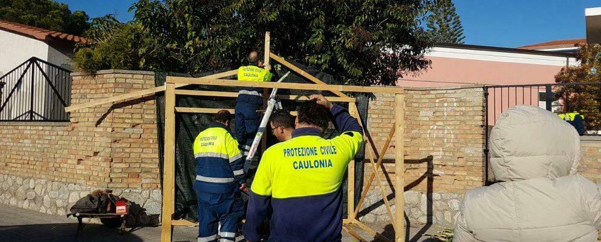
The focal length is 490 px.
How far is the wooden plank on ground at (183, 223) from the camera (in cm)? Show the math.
Opposite edges: (171, 222), (198, 223)
True span ~ 38.3 cm
Span in the image = sqrt((198 - 171)**2 + (223 - 222)**2) = 27 px
Depth = focal length * true span / span in the image = 490 * 38.3 / 27 = 695.1 cm
